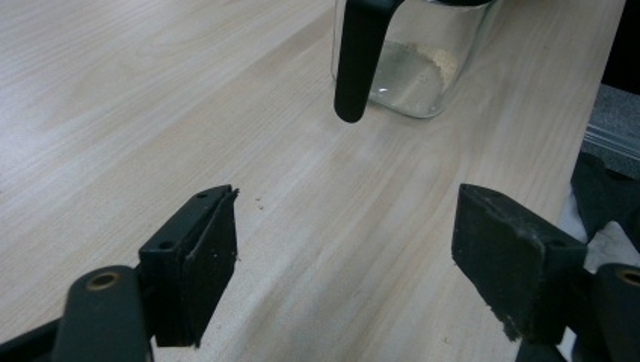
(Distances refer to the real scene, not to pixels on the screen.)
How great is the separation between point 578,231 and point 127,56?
0.323 meters

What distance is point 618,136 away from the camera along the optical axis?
902mm

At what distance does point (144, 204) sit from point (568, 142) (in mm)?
227

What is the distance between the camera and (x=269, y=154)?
0.170 meters

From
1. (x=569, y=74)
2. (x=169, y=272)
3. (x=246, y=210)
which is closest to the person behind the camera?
(x=169, y=272)

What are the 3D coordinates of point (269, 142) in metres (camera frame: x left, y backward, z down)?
(0.027, -0.175, -0.021)

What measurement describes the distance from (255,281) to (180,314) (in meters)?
0.068

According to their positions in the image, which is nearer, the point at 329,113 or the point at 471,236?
the point at 471,236

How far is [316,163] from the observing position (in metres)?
0.168

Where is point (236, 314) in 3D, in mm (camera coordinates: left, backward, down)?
(32, -125, 51)

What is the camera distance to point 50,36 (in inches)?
8.78

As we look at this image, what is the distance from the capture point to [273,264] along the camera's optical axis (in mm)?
136

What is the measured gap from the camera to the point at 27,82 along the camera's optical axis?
196 mm

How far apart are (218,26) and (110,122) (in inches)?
4.24

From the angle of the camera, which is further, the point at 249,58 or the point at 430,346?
the point at 249,58

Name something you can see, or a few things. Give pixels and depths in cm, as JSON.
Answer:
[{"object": "jar", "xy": [411, 76], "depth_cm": 16.5}]

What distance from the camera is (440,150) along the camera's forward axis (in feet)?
0.578

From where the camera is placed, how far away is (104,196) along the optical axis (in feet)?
0.499
